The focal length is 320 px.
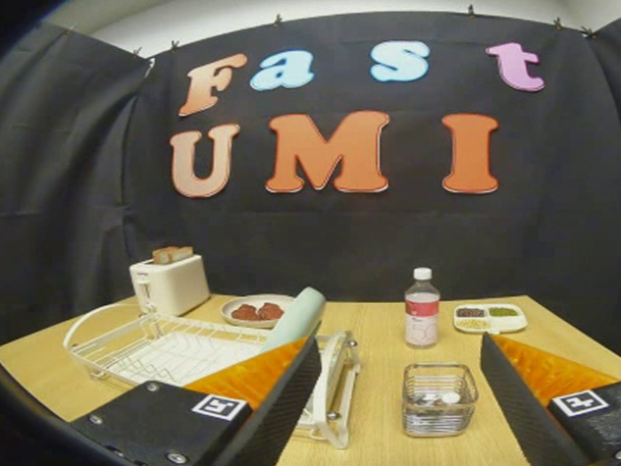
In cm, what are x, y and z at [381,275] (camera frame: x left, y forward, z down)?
(-18.0, 81.3, 12.6)

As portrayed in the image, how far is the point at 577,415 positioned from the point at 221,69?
118.1 centimetres

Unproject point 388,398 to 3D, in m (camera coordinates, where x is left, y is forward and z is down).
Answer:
(-0.088, 0.360, 0.250)

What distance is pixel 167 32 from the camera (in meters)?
1.05

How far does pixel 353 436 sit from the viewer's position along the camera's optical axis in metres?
0.29

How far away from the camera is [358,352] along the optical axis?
0.52 m

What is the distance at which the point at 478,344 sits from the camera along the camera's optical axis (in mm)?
486

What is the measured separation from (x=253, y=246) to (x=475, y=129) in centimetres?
71.1

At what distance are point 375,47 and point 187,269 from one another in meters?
0.86

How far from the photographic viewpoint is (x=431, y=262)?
0.78 m

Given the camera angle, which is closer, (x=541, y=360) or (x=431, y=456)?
(x=541, y=360)

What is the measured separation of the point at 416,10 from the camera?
0.78 m

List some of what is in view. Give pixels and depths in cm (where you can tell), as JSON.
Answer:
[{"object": "basket", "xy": [439, 399], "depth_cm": 25.1}, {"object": "dish rack", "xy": [176, 347], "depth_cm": 52.1}, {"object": "plate", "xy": [296, 319]}]

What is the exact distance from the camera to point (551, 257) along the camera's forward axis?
681 mm

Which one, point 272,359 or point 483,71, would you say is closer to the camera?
point 272,359

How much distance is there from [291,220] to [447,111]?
21.19 inches

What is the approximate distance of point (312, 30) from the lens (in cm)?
83.2

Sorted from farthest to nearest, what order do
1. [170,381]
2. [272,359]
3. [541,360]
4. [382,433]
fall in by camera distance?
[170,381]
[382,433]
[272,359]
[541,360]
